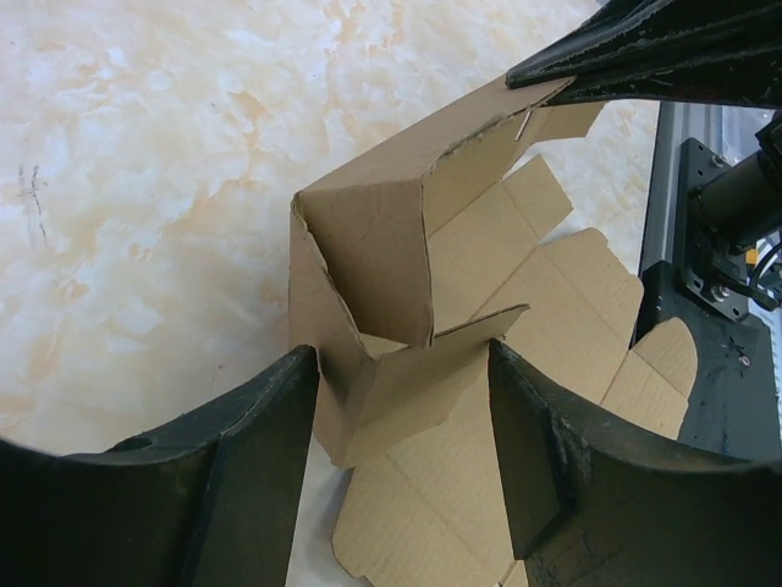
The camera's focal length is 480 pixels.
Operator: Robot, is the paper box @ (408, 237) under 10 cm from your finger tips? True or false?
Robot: True
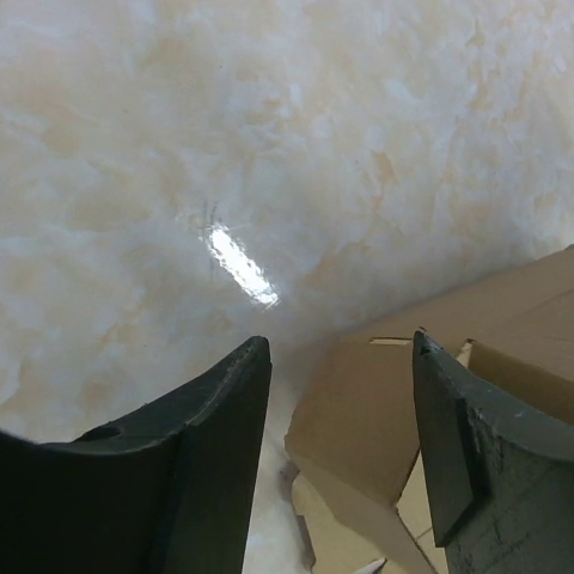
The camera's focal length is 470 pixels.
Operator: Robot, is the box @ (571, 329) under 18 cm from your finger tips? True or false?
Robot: True
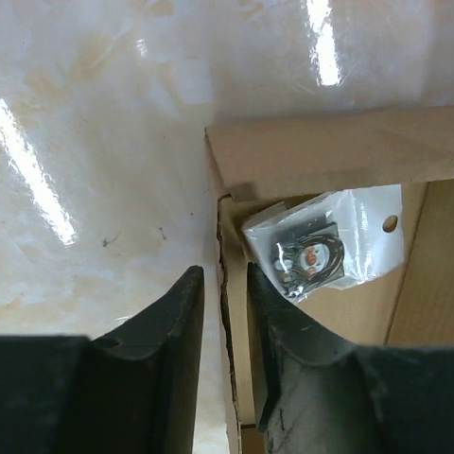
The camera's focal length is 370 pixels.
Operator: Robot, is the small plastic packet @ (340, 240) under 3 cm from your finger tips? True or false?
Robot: False
